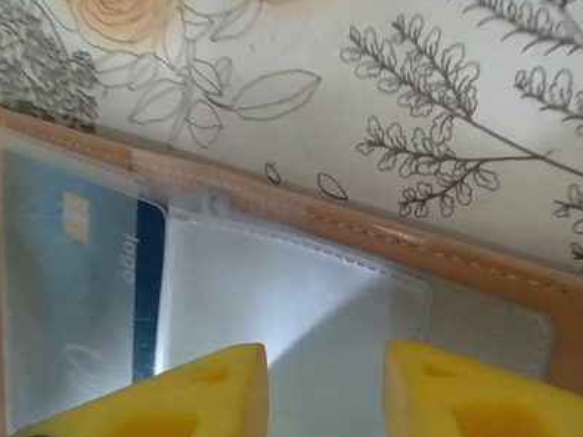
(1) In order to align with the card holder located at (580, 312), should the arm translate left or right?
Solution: I'd say right.
